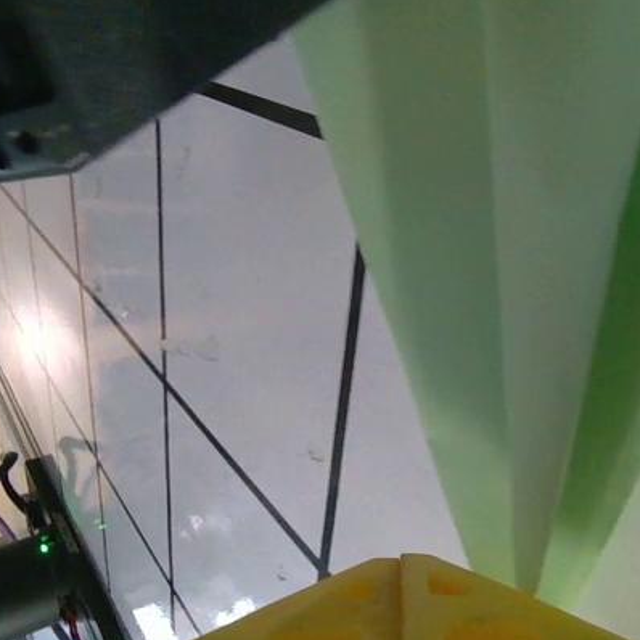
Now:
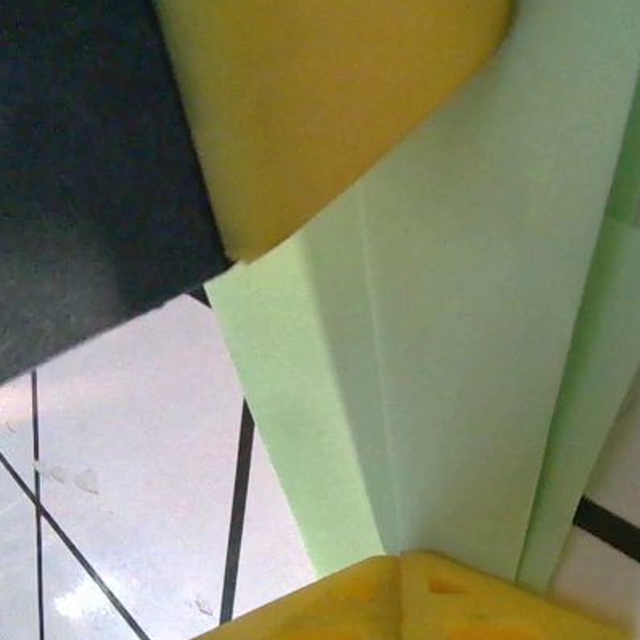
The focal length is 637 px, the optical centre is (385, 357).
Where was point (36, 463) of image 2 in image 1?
[163, 342]
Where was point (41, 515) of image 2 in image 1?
[167, 392]
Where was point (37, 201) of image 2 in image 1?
out of view
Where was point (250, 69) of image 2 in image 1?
out of view
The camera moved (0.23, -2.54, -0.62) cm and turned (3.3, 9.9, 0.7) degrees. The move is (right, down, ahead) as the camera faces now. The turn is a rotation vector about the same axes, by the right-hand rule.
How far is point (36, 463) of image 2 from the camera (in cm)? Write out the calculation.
Match in image 1: (163, 342)
Lens distortion: small
With the camera's turn undone = (163, 342) rotated by (-3.3, -9.9, -0.7) degrees = (30, 383)
Disparity in y = 383 - 463 = -80 px
Pixels from centre = 383 - 357 = 26 px
Depth = (focal length × move down - pixels from centre × move ahead) / disparity = (637 × (-2.54) - 26 × (-0.62)) / (-80) = (-1617.98 - (-16.12)) / (-80) = -1601.86 / (-80) = 20.0 cm
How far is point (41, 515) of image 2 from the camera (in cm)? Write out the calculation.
Match in image 1: (167, 392)
Lens distortion: small
With the camera's turn undone = (167, 392) rotated by (-3.3, -9.9, -0.7) degrees = (34, 437)
Disparity in y = 437 - 515 = -78 px
Pixels from centre = 437 - 357 = 80 px
Depth = (focal length × move down - pixels from centre × move ahead) / disparity = (637 × (-2.54) - 80 × (-0.62)) / (-78) = (-1617.98 - (-49.6)) / (-78) = -1568.38 / (-78) = 20.1 cm
